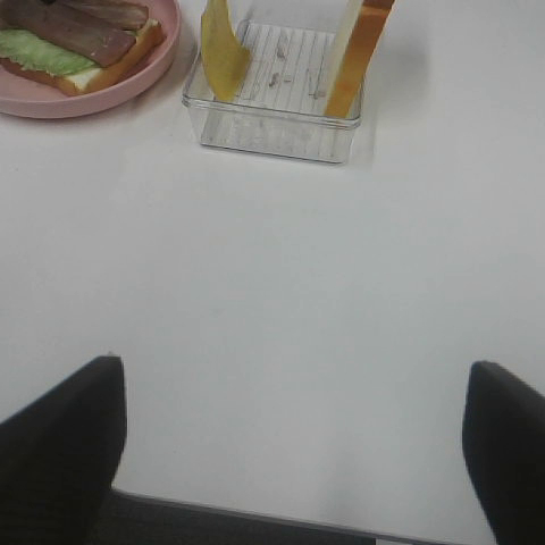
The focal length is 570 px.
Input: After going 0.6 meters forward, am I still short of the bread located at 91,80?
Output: no
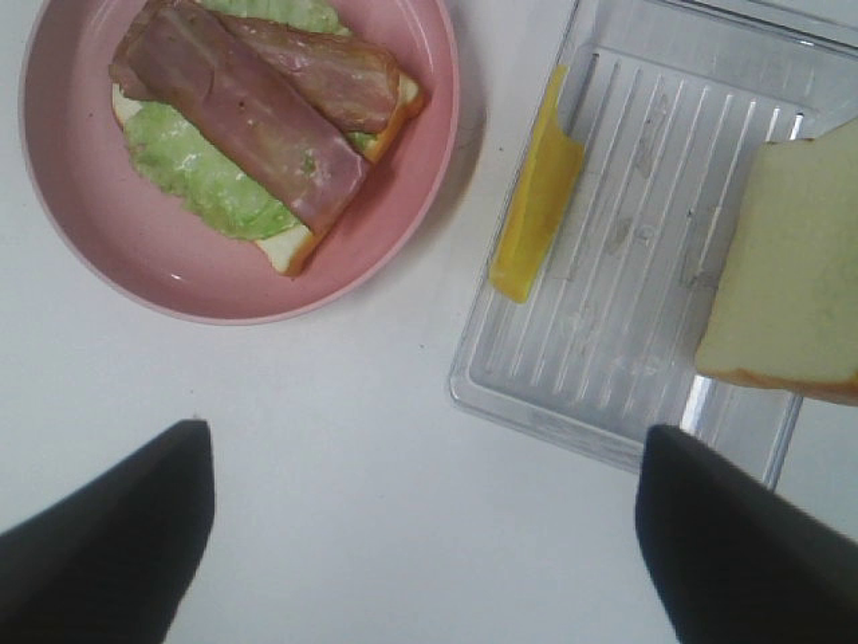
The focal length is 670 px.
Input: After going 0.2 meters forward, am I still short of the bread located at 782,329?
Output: no
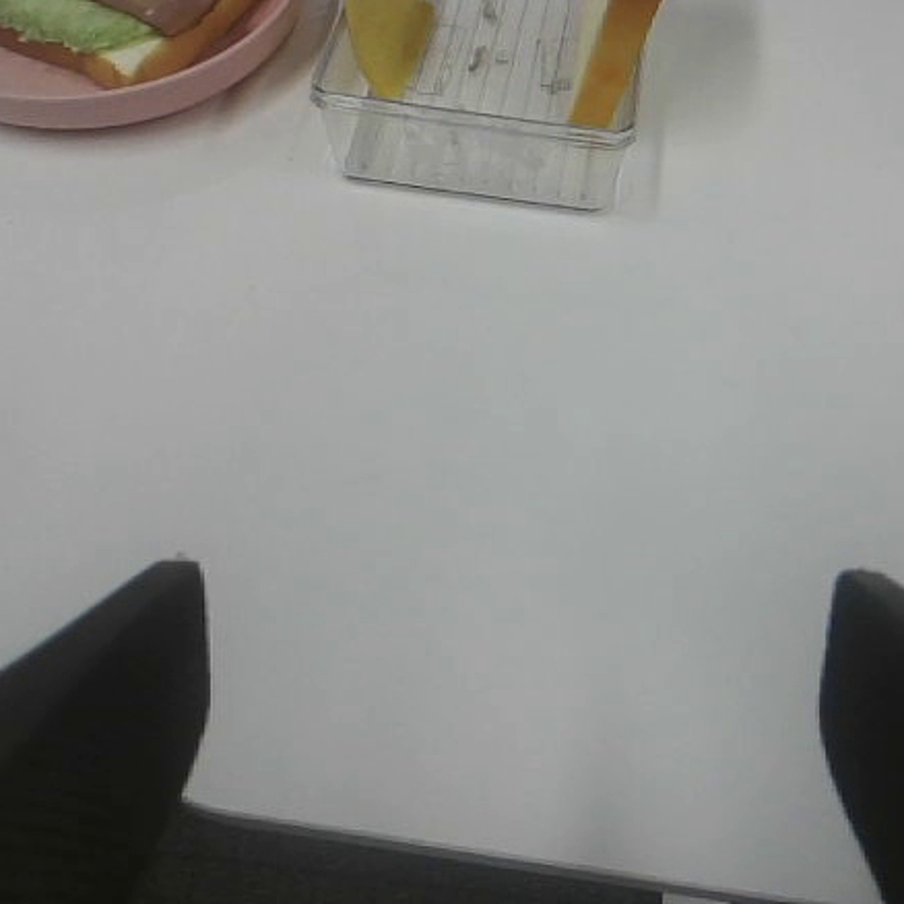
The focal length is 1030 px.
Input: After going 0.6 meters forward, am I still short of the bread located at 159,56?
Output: no
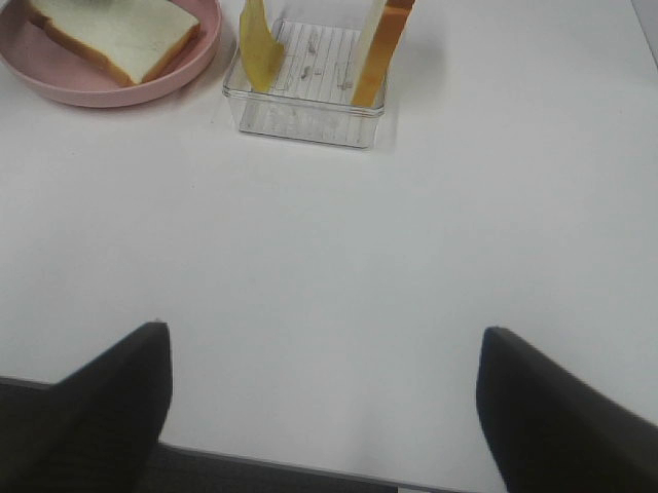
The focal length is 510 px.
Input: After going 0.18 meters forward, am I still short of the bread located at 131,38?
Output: yes
